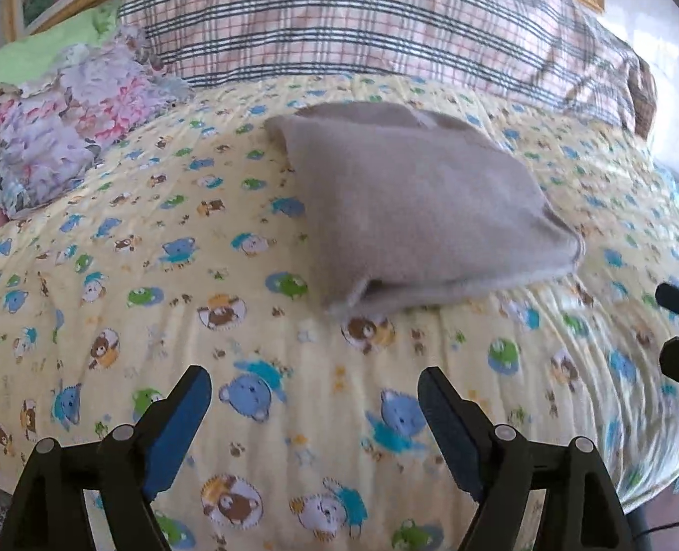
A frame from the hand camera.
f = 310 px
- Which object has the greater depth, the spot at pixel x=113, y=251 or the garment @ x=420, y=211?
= spot at pixel x=113, y=251
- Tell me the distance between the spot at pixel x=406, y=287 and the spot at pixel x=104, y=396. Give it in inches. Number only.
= 7.5
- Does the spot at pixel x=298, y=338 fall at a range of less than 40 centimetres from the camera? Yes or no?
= Yes.
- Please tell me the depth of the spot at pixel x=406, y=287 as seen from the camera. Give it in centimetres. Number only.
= 17.1
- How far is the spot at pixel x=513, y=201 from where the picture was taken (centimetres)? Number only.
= 20.0
